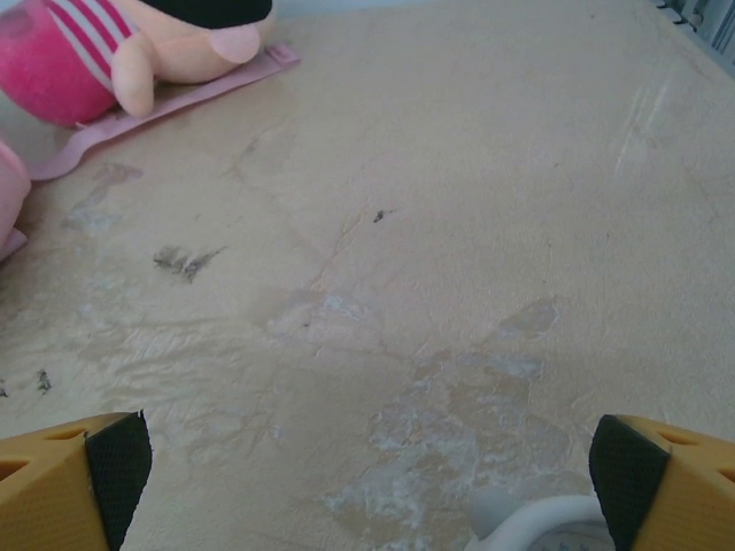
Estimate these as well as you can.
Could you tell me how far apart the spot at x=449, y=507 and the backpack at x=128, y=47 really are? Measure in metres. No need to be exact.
around 0.28 metres
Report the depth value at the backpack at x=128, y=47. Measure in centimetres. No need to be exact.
around 25 centimetres
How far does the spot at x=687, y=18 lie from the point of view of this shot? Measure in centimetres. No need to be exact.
around 33 centimetres
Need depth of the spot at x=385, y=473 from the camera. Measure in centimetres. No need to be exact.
around 15 centimetres
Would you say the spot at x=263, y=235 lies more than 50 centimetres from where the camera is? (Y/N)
N
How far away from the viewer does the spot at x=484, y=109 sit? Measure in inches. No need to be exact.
around 11 inches
